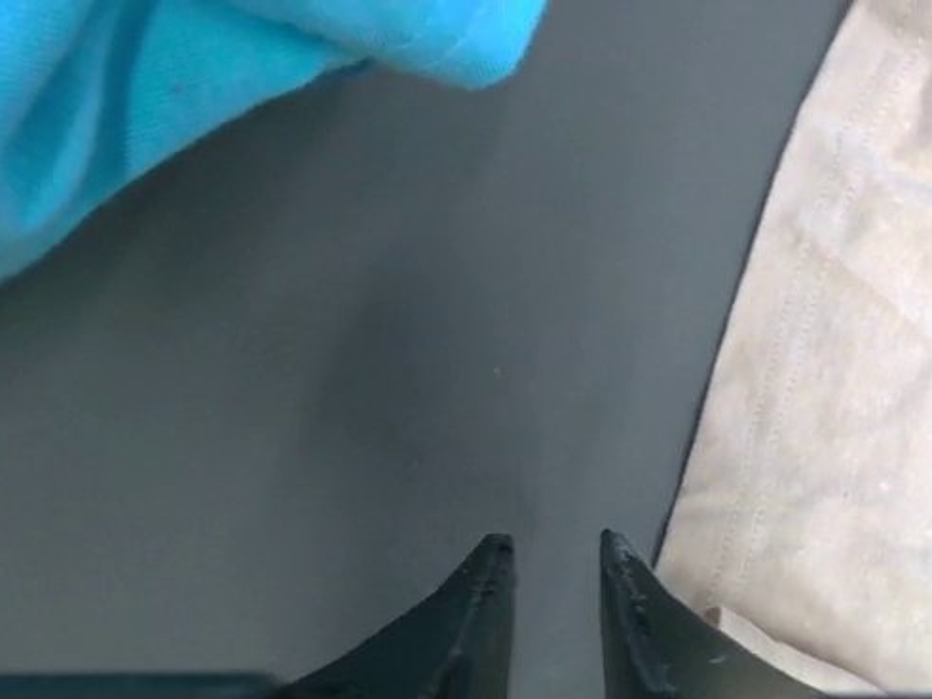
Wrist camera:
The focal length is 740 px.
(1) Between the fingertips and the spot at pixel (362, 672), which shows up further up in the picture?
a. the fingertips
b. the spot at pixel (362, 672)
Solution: a. the fingertips
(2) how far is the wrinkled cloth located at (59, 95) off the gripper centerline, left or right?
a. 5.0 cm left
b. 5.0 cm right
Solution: a. 5.0 cm left
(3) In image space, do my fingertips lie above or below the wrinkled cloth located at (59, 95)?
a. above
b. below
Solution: b. below
